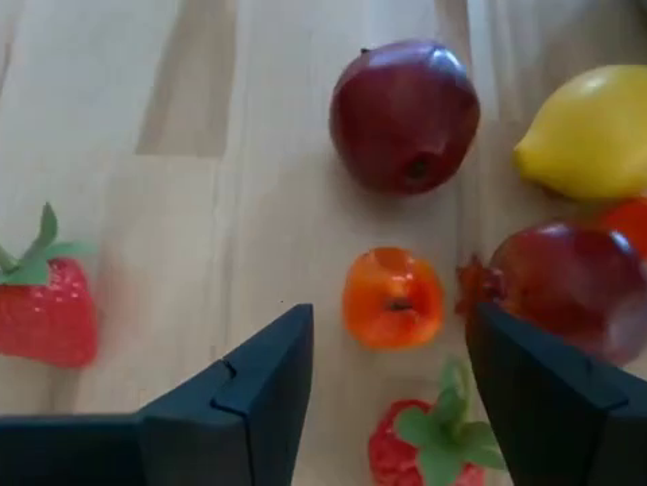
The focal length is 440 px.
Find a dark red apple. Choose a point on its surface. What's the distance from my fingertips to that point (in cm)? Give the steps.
Where the fingertips would meet: at (399, 317), depth ≈ 10.9 cm
Dark red apple: at (405, 115), depth ≈ 12.1 cm
Ahead = object depth − fingertip depth = 12.1 − 10.9 = 1.2 cm
Right of the fingertips ≈ 0.3 cm
Down from the fingertips ≈ -5.4 cm
Total distance = √(ahead² + right² + down²) = √(1.2² + 0.3² + (-5.4)²) = 5.5 cm
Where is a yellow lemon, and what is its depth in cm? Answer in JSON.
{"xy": [607, 131], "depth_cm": 12.7}
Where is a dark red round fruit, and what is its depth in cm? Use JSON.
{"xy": [578, 292], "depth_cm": 10.8}
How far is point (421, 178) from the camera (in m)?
0.130
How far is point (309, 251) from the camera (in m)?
0.148
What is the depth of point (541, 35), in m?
0.179
